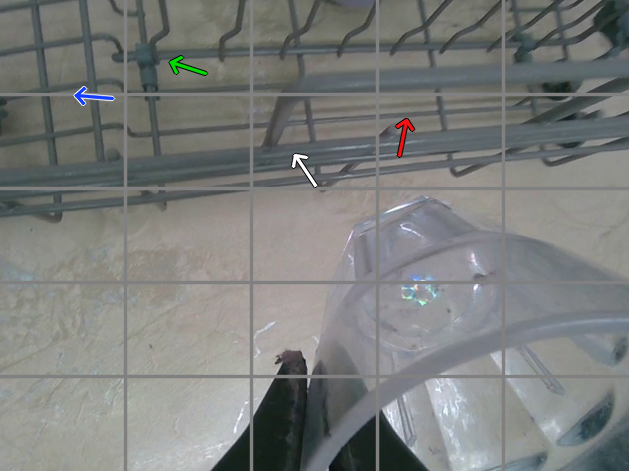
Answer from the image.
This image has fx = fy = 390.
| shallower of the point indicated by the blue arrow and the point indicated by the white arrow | the point indicated by the white arrow |
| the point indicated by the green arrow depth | 30.2 cm |
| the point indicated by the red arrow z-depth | 34.1 cm |
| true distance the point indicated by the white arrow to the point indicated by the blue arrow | 22.2 cm |
